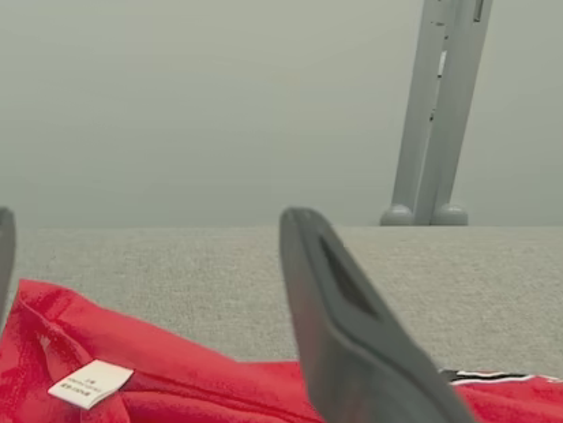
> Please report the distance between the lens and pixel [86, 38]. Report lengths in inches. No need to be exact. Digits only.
28
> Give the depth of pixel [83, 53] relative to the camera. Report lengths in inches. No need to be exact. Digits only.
28
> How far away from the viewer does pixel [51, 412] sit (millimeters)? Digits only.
281
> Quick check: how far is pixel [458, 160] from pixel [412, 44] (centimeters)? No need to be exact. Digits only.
17
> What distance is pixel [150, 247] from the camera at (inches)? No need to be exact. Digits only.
18
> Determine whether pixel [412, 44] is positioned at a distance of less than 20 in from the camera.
No.
